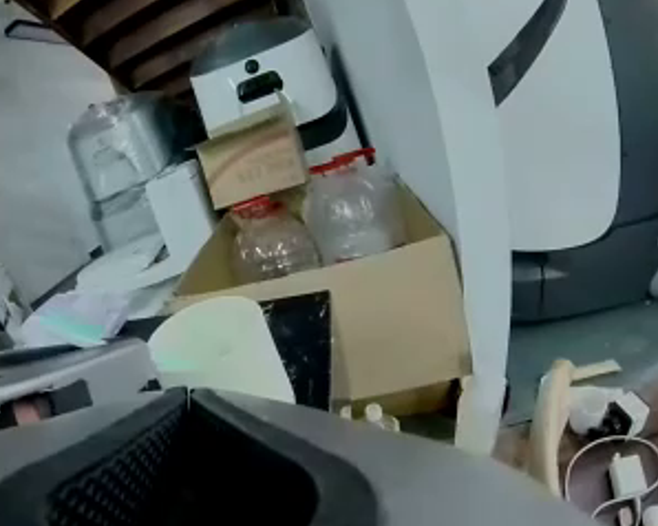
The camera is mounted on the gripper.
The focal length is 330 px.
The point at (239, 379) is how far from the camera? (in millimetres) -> 206 millimetres
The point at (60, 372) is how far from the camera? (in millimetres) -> 100 millimetres
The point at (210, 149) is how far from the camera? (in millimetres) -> 1001 millimetres
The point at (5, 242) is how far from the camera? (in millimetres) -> 1813 millimetres
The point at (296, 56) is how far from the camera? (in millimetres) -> 1104 millimetres
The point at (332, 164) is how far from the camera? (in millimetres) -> 977 millimetres
